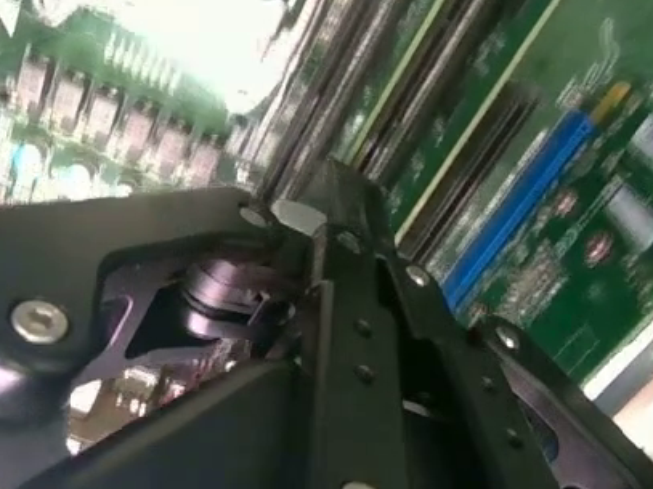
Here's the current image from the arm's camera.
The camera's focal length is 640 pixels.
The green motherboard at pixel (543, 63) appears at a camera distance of seven inches.
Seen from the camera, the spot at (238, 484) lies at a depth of three inches.
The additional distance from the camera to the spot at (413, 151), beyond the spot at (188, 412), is four inches.
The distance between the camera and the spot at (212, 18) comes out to six inches.
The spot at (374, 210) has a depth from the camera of six inches.
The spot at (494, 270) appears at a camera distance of seven inches.
